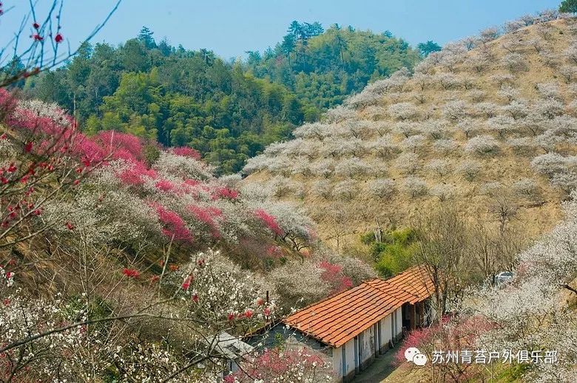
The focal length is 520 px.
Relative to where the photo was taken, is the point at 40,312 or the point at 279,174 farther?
the point at 279,174

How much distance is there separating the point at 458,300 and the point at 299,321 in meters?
5.76

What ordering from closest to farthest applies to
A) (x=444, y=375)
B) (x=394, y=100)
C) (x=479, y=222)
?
(x=444, y=375), (x=479, y=222), (x=394, y=100)

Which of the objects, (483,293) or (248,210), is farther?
(248,210)

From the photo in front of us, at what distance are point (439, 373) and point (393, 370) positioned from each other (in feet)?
18.1

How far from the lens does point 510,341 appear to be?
45.1 feet

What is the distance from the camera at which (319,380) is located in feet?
47.2

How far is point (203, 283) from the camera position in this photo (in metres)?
15.2

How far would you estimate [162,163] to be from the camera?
3347 cm

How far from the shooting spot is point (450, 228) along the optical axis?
19141mm

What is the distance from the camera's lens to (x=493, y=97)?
64.9 m

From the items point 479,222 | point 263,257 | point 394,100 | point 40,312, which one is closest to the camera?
point 40,312

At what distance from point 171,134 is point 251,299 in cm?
5907

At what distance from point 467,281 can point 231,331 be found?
42.4 ft

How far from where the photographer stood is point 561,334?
1159 centimetres

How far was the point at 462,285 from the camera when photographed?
70.7 feet

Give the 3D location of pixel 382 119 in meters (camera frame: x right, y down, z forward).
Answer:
(12.19, -9.32, 67.06)

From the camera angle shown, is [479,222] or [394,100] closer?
[479,222]

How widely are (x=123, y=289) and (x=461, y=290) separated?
13.1 m

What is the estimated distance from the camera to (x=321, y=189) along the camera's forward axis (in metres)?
53.6

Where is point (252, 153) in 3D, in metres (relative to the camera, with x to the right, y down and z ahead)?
(-5.14, -5.46, 74.38)

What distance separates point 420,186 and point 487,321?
34.2 meters

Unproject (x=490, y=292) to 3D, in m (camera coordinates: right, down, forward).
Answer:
(7.12, 3.55, 18.27)
